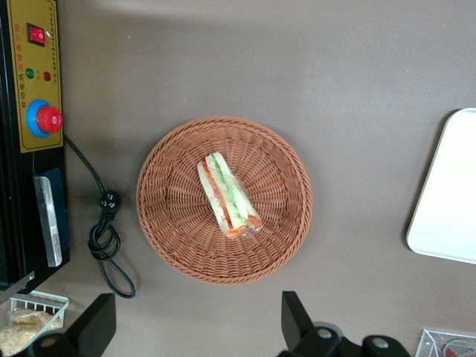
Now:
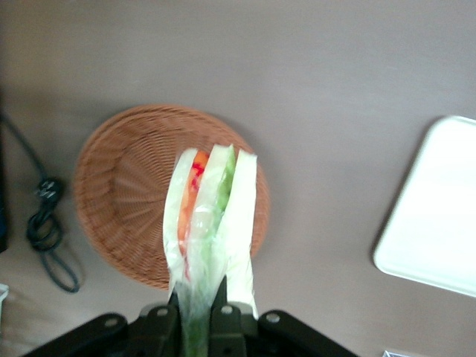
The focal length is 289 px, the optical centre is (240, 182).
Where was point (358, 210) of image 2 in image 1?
[388, 198]
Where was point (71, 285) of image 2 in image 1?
[128, 290]
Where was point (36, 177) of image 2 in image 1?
[96, 191]
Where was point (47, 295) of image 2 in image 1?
hidden
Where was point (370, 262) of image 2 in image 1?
[403, 245]
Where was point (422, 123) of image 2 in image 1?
[438, 117]
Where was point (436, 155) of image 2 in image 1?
[454, 143]
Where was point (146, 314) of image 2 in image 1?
on the gripper
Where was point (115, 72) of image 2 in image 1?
[167, 93]
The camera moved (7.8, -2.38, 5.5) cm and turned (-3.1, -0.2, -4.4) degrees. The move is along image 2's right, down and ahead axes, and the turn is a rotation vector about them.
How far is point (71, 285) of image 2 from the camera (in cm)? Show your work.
Same point in image 1: (128, 290)
Lens distortion: small
Corrected for the turn = (128, 290) rotated by (3.1, 0.2, 4.4) degrees = (124, 264)
Disparity in x = 124 − 71 = 53 px
Pixels from centre = 124 − 240 = -116 px
Depth = (focal length × move right − pixels from centre × move ahead) / disparity = (289 × 7.8 − (-116) × 5.5) / 53 = (2254.2 − (-638)) / 53 = 2892.2 / 53 = 54.6 cm
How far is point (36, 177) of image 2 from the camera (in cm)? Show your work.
Same point in image 1: (96, 191)
Lens distortion: small
Corrected for the turn = (96, 191) rotated by (3.1, 0.2, 4.4) degrees = (97, 164)
Disparity in x = 97 − 36 = 61 px
Pixels from centre = 97 − 240 = -143 px
Depth = (focal length × move right − pixels from centre × move ahead) / disparity = (289 × 7.8 − (-143) × 5.5) / 61 = (2254.2 − (-786.5)) / 61 = 3040.7 / 61 = 49.8 cm
